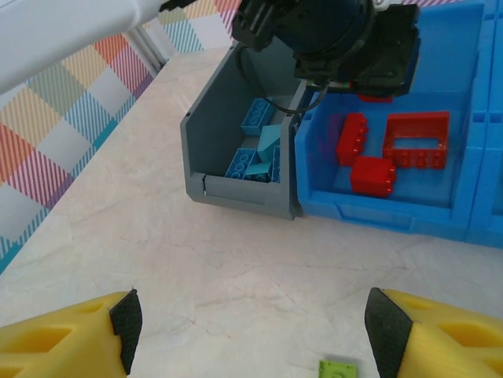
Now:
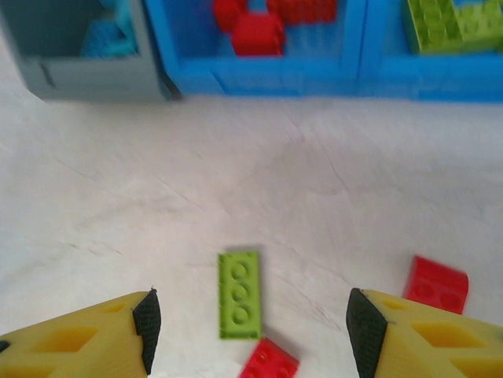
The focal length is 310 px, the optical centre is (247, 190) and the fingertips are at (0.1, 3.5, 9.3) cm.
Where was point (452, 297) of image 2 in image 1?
out of view
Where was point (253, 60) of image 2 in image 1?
[370, 200]
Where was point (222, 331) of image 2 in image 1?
out of view
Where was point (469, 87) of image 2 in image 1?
out of view
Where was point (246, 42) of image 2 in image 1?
[362, 180]
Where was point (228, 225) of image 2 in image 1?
[329, 334]
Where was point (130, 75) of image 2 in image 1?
[268, 196]
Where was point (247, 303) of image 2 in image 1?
out of view
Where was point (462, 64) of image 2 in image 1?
out of view
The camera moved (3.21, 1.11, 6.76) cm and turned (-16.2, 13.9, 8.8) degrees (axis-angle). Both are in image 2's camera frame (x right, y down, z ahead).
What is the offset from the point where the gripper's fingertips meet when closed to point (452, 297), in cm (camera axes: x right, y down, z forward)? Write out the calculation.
Same point in image 1: out of view, so can't triangulate
Depth by eye ≈ 19.6 cm
Right of the camera ≈ 13.1 cm
Down from the camera ≈ 6.9 cm
Offset = (right, down, depth) - fingertips = (13.1, 6.9, 19.6) - (0.1, 3.5, 9.3) = (13.0, 3.4, 10.3) cm
Between the fingers? no
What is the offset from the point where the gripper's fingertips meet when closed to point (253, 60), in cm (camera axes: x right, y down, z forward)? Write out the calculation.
Same point in image 1: (370, 200)
Lens distortion: small
Corrected for the turn = (370, 200) rotated by (16.2, -13.9, -8.8) degrees = (285, 100)
Disparity in y = 100 - 60 = 40 px
Pixels from centre = 100 - 190 = -90 px
Depth = (focal length * move down - pixels from centre * move ahead) / disparity = (310 * 1.11 - (-90) * 6.76) / 40 = (344.1 - (-608.4)) / 40 = 952.5 / 40 = 23.8 cm
Right of the camera = (x - centre x) * depth / focal length = (253 - 247) * 23.8 / 310 = 0.5 cm
Down from the camera = (y - centre y) * depth / focal length = (60 - 190) * 23.8 / 310 = -10.0 cm
Offset = (right, down, depth) - fingertips = (0.5, -10.0, 23.8) - (0.1, 3.5, 9.3) = (0.4, -13.5, 14.5) cm
Between the fingers? no
